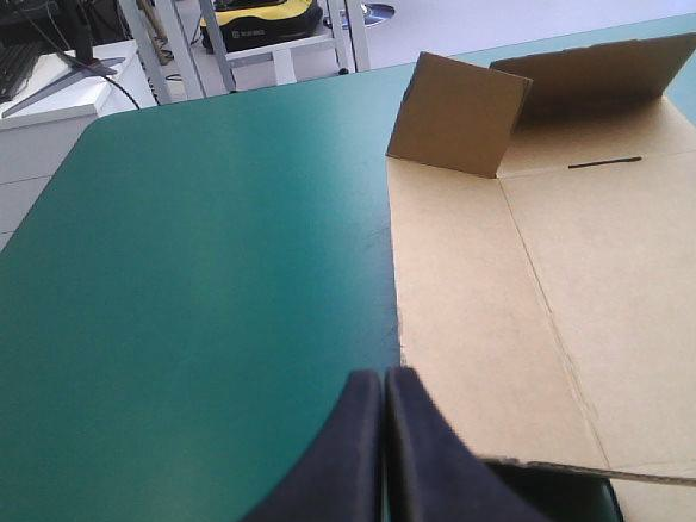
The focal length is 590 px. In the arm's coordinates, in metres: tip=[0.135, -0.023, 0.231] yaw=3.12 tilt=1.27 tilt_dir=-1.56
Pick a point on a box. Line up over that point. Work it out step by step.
Box: at (620, 274)
Spot straight below the gripper: below the picture
Gap right in the picture ≈ 0.141 m
Gap up in the picture ≈ 0.218 m
Picture right, in the arm's axes = (cos(yaw), sin(yaw)) = (cos(3.12), sin(3.12)) = (-1.000, 0.022)
Picture up, in the arm's axes = (-sin(yaw), cos(yaw)) = (-0.022, -1.000)
Move = gap right · picture right + gap up · picture up = 0.141 · (-1.000, 0.022) + 0.218 · (-0.022, -1.000) = (-0.146, -0.215) m
Goal = tip + move = (0.135, -0.023) + (-0.146, -0.215) = (-0.011, -0.238) m
Distance to move = √((-0.146)² + (-0.215)²) = 0.260 m
Lined up to begin with (within 0.02 m)? 0.260 ≥ 0.02, so no
